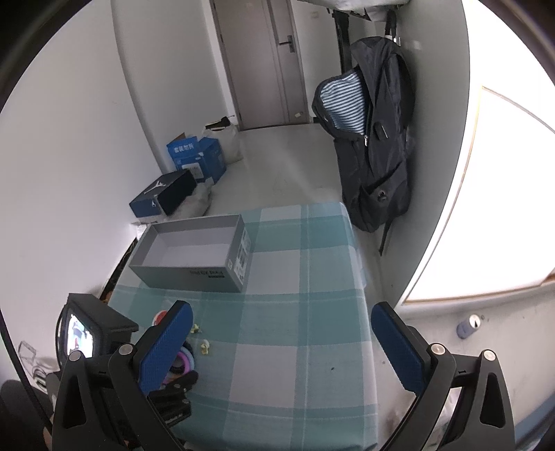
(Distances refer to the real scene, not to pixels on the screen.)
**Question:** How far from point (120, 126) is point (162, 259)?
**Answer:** 1067 mm

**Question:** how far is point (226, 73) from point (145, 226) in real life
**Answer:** 1936 mm

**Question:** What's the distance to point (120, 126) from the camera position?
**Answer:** 809 mm

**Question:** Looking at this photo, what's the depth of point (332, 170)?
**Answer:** 1310 mm

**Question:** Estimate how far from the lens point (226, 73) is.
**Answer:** 1770 mm

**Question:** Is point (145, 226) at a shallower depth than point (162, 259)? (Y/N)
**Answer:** N

